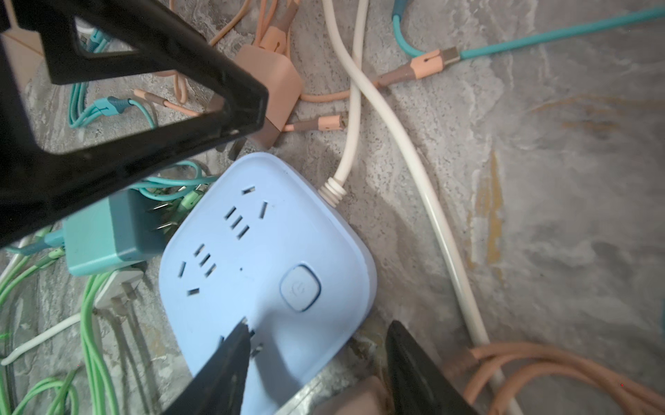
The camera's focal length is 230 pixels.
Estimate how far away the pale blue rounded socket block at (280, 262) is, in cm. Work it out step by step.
Actual span: about 9.6 cm
Opposite edges: (187, 362), (331, 208)
Span in pixels = sqrt((331 - 187)^2 + (362 - 208)^2) = 211 px
Depth = focal length * actual span / span in pixels = 230 * 9.6 / 211 = 10.5 cm
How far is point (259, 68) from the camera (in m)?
0.131
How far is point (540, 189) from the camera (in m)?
0.099
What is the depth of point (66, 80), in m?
0.123
